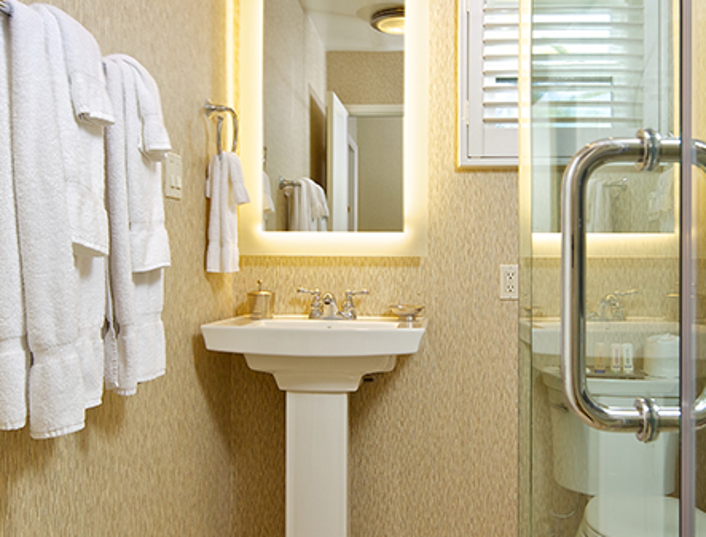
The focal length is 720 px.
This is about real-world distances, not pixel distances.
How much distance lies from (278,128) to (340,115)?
0.70 feet

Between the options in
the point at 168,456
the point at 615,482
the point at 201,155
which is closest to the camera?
the point at 615,482

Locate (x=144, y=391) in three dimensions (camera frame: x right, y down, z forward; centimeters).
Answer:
(-48, 29, 168)

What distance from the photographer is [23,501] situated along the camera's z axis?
116 cm

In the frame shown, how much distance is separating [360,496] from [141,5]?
1.59 metres

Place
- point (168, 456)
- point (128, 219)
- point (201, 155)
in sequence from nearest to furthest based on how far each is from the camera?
point (128, 219)
point (168, 456)
point (201, 155)

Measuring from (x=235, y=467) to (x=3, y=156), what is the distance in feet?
5.32

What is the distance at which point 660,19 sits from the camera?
25.0 inches

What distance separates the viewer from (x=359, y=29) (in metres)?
2.45

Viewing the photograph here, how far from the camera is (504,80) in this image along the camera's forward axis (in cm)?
235

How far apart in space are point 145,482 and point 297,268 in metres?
0.95

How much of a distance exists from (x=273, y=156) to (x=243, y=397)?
81 centimetres

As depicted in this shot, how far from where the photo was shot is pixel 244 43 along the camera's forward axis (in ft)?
8.12

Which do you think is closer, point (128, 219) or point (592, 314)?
point (592, 314)

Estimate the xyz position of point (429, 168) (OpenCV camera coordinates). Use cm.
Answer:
(25, -33, 239)

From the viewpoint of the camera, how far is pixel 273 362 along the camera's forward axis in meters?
1.99

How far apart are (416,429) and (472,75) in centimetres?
117

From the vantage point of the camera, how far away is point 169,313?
1864 mm

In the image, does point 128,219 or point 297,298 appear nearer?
point 128,219

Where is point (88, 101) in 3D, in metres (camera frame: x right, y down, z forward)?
(-0.41, -0.26, 1.16)

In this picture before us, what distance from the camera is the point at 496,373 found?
2327mm

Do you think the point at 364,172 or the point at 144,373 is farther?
the point at 364,172

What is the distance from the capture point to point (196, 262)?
2083mm
